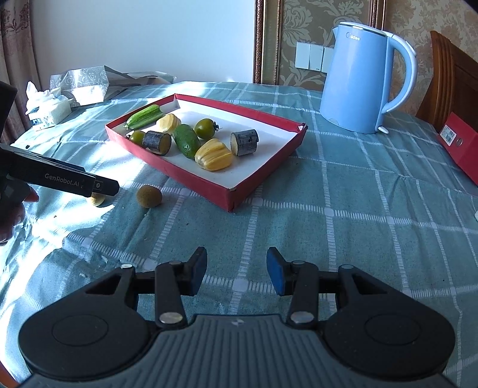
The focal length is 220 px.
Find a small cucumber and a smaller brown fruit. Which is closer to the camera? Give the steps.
Small cucumber: at (151, 113), depth ~ 40.3 cm
Smaller brown fruit: at (148, 195), depth ~ 24.4 cm
Depths: 24.4 < 40.3
Closer: smaller brown fruit
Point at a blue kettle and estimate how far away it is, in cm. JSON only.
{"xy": [355, 103], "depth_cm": 37.9}
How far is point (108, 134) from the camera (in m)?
0.372
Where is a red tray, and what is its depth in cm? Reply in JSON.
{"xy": [248, 178], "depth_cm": 24.0}
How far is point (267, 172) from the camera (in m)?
0.279
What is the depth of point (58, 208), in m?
0.251
